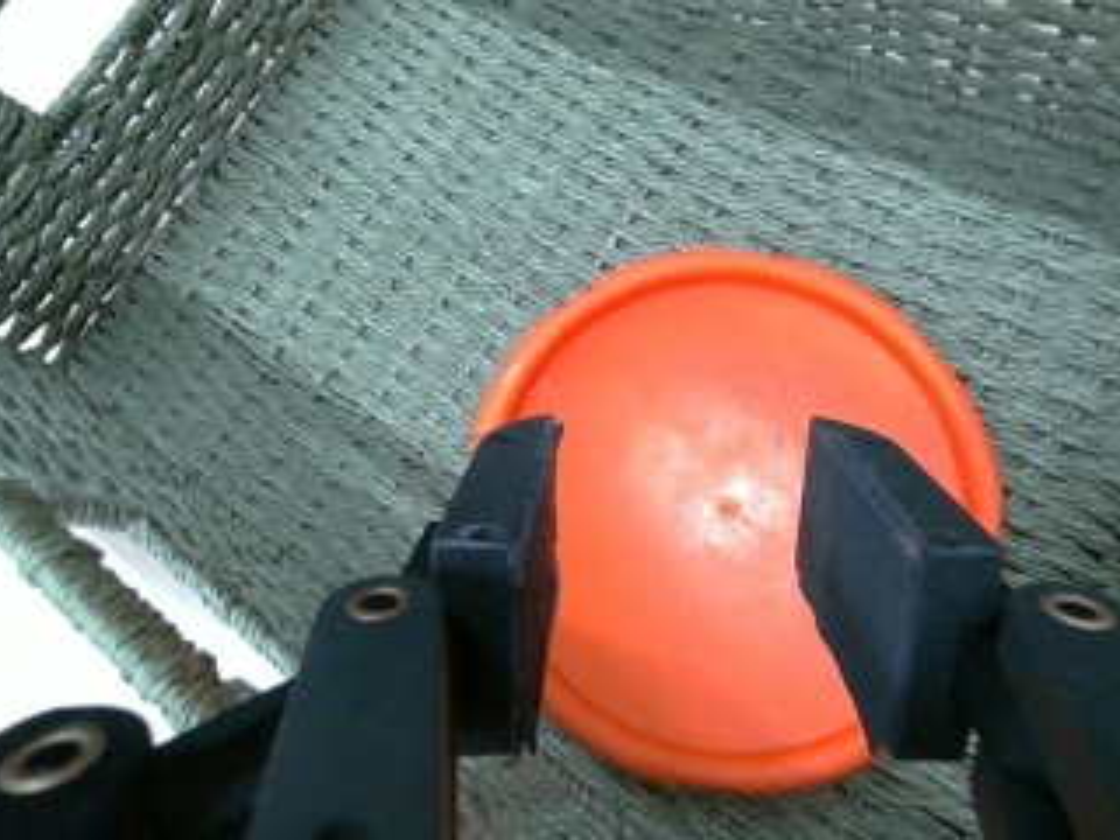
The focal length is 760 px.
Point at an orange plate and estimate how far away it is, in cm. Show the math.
Position in the image: (722, 344)
Endpoints: (686, 253), (822, 782)
Apparent size = √((822 − 686)² + (782 − 253)²) = 546 px
True size ≈ 15.7 cm
Distance from the camera = focal length × true size ÷ apparent size = 760 × 15.7 ÷ 546 = 21.9 cm
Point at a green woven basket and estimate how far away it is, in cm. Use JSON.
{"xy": [215, 271], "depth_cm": 31.9}
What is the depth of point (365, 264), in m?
0.301
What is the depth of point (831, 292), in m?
0.227
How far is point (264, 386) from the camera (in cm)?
29.9
